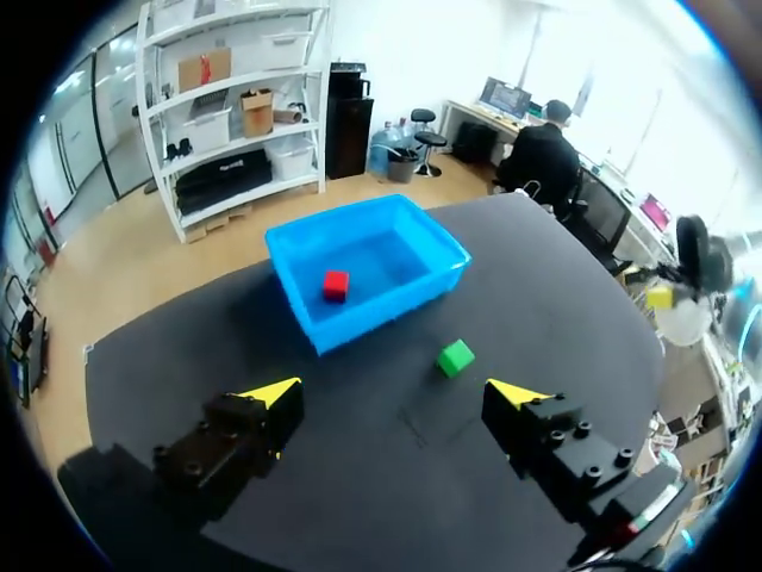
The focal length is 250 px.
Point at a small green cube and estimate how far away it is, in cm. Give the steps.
Position in the image: (453, 355)
Edges: (441, 369), (468, 346)
Size in pixels = √((468 − 441)² + (369 − 346)²) = 35 px
Actual size ≈ 4.1 cm
Distance = focal length × actual size ÷ size in pixels = 250 × 4.1 ÷ 35 = 29.3 cm
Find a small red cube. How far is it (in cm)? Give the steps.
Position in the image: (336, 285)
Edges: (334, 300), (338, 271)
Size in pixels = √((338 − 334)² + (300 − 271)²) = 29 px
Actual size ≈ 3.8 cm
Distance = focal length × actual size ÷ size in pixels = 250 × 3.8 ÷ 29 = 32.8 cm
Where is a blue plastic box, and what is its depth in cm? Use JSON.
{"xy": [381, 317], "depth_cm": 29.8}
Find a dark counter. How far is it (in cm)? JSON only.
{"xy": [560, 310], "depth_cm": 38.7}
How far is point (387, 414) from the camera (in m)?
0.25
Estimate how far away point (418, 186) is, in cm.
199.7
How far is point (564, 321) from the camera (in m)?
0.37
